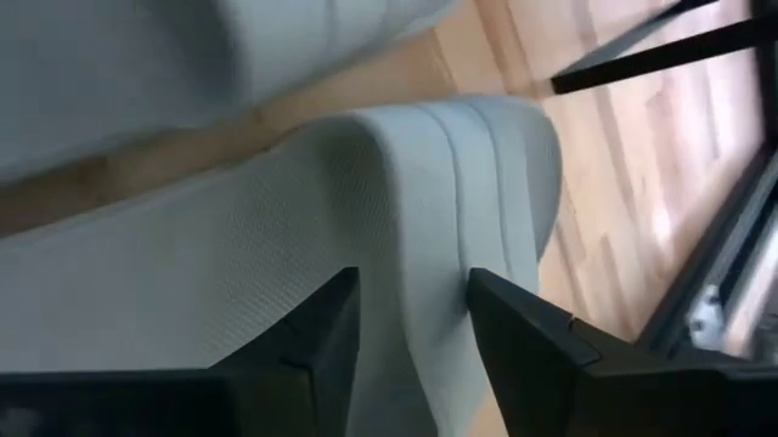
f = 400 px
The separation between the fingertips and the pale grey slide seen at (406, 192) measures 3 centimeters.
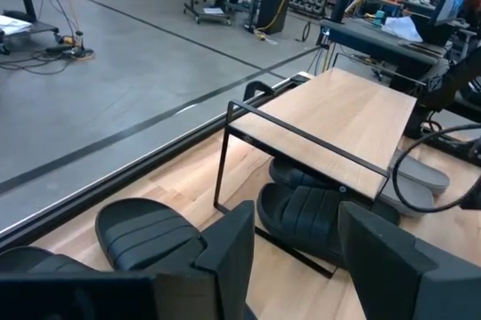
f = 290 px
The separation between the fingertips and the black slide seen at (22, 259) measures 34 centimeters.
